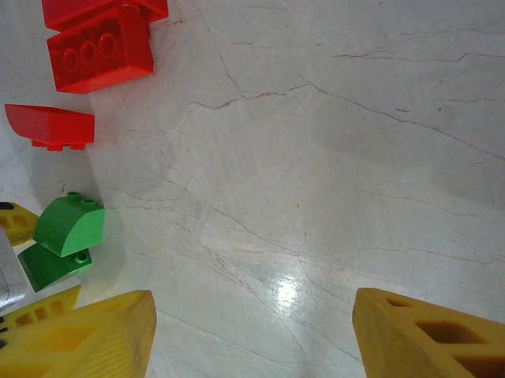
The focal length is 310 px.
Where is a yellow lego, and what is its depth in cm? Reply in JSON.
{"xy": [18, 220], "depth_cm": 22.3}
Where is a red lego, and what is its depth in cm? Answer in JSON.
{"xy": [51, 127], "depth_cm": 18.9}
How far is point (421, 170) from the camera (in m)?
0.131
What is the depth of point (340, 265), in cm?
15.4
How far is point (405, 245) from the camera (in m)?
0.139
